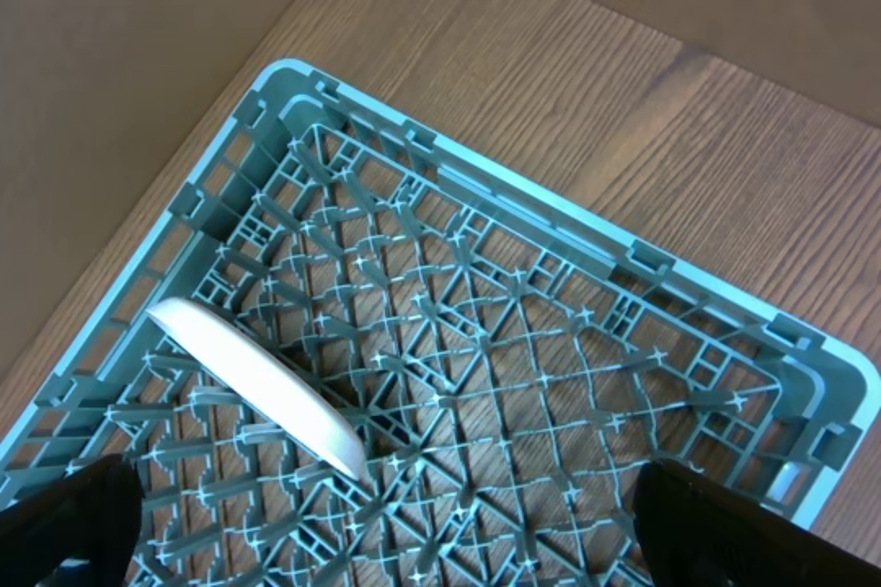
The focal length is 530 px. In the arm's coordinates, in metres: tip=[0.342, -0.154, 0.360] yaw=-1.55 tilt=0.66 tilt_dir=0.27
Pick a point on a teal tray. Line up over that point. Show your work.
Teal tray: at (534, 357)
Going straight down, the gripper lands at: (470, 420)
Offset right in the image ≈ 0.054 m
Offset up in the image ≈ 0.051 m
Image right, in the arm's axes = (cos(yaw), sin(yaw)) = (cos(-1.55), sin(-1.55)) = (0.021, -1.000)
Image up, in the arm's axes = (-sin(yaw), cos(yaw)) = (1.000, 0.021)
Move = offset right × image right + offset up × image up = 0.054 × (0.021, -1.000) + 0.051 × (1.000, 0.021) = (0.052, -0.053) m
Goal = tip + move = (0.342, -0.154) + (0.052, -0.053) = (0.394, -0.207) m
Length of the move = √(0.052² + (-0.053)²) = 0.074 m
Already lined up (within 0.02 m)? 0.074 ≥ 0.02, so no
